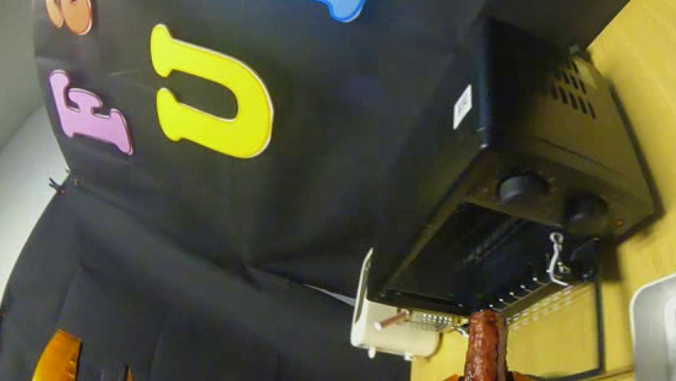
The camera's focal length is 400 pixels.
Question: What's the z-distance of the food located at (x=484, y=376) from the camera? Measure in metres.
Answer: 0.096 metres

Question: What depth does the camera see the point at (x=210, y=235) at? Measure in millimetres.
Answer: 1084 millimetres

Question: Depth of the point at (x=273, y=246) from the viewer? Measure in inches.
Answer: 41.7 inches

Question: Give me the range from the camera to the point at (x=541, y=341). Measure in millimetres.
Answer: 372 millimetres

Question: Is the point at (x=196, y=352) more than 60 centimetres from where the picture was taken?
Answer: yes

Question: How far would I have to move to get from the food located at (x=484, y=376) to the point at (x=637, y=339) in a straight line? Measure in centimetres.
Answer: 19.5 centimetres

